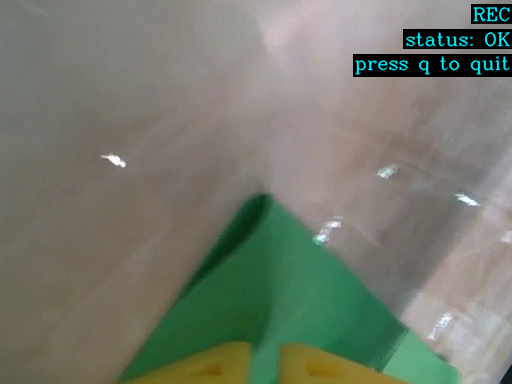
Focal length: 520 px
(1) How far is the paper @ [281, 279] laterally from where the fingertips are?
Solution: In the left-right direction, the paper @ [281, 279] is displaced from the claw by 0.3 cm right.
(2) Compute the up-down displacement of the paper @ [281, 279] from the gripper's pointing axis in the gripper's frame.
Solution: Aligning the fingers with the paper @ [281, 279], as seen in the wrist camera, takes a vertical move of 1.6 cm up.
